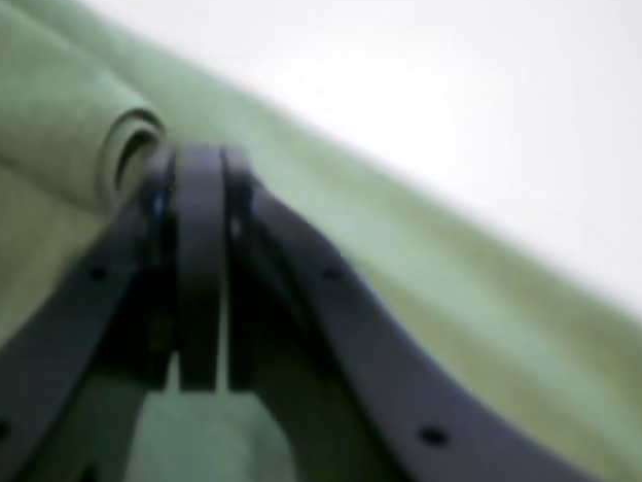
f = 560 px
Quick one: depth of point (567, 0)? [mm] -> Approximately 187 mm
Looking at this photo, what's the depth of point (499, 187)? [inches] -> Approximately 7.4 in
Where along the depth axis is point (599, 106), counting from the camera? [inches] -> Approximately 7.5 in
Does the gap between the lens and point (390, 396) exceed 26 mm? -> Yep
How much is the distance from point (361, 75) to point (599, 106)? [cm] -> Approximately 7.3 cm
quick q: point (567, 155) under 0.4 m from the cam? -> Yep
